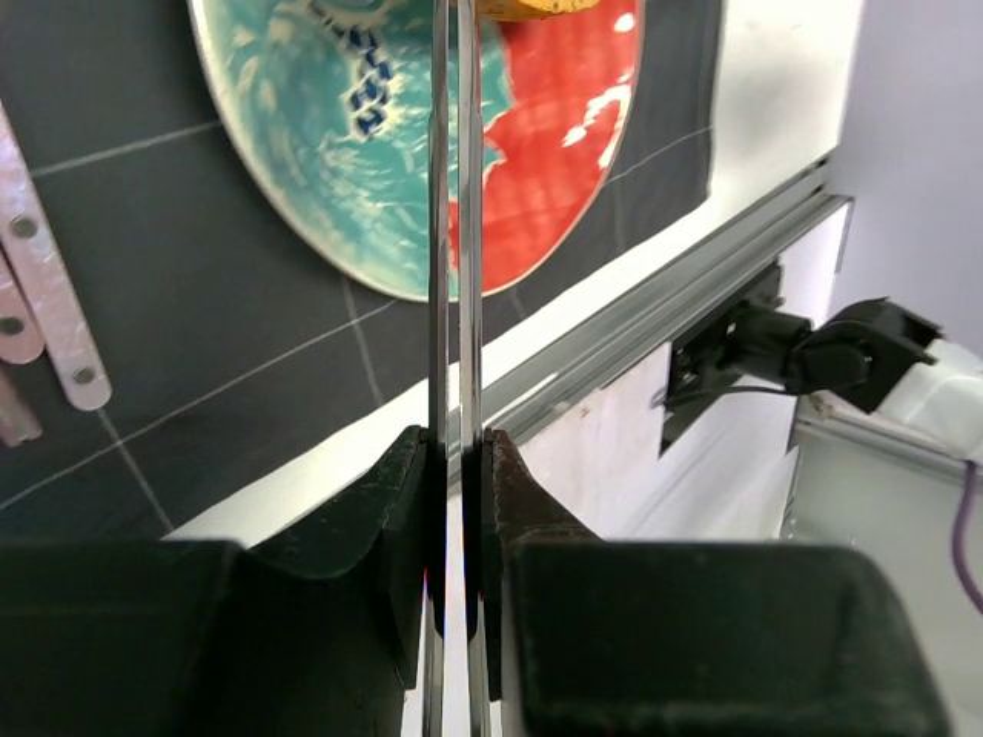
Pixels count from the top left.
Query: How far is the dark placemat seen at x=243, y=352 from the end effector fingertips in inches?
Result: 4.6 inches
